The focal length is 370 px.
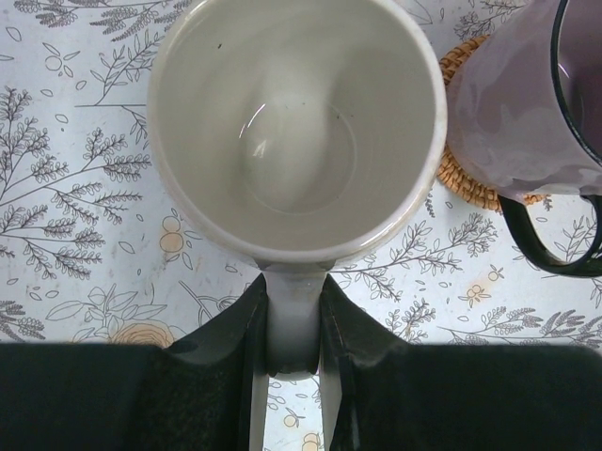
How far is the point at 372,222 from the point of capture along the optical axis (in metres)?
0.103

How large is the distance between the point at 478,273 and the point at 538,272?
1.48 inches

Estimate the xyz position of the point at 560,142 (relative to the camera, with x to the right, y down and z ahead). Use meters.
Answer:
(0.086, -0.030, 0.122)

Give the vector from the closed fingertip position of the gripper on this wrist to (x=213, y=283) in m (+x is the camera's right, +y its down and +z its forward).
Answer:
(-0.046, 0.010, 0.051)

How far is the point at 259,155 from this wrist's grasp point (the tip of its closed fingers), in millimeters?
51

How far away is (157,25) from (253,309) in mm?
174

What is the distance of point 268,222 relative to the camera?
13.6cm

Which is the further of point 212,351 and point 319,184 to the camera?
point 319,184

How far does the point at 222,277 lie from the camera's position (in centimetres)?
20.1

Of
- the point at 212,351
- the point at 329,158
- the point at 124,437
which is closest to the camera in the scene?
the point at 124,437

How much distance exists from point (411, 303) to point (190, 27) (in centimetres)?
17.4

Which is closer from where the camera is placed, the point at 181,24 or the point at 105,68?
the point at 181,24

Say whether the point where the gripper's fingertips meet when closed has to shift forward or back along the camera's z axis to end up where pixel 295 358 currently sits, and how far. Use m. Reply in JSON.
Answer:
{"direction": "back", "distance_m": 0.034}

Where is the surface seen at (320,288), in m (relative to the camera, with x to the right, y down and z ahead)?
(0.005, 0.018, 0.113)

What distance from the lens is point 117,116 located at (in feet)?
0.636

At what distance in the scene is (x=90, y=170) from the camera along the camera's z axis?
194mm

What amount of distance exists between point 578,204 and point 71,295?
0.961 ft

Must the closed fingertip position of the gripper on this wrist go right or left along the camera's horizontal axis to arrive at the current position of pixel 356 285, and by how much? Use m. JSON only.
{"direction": "right", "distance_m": 0.034}

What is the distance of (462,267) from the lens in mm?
211

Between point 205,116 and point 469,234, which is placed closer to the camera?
point 205,116

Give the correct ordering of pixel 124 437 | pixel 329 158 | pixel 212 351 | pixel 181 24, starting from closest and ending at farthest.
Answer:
pixel 124 437, pixel 212 351, pixel 181 24, pixel 329 158

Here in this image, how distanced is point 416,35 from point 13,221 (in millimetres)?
212

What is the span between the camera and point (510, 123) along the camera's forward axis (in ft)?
0.460

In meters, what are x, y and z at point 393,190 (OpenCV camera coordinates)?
(0.027, -0.012, 0.109)

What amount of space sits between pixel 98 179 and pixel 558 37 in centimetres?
20.9

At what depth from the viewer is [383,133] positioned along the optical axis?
0.417 feet

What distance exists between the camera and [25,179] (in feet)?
0.628
